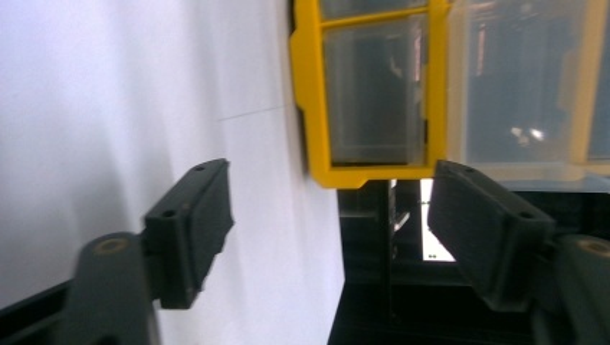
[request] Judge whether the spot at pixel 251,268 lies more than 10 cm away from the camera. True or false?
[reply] True
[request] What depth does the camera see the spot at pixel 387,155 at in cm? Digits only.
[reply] 26.7
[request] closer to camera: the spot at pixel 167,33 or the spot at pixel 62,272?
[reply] spot at pixel 62,272
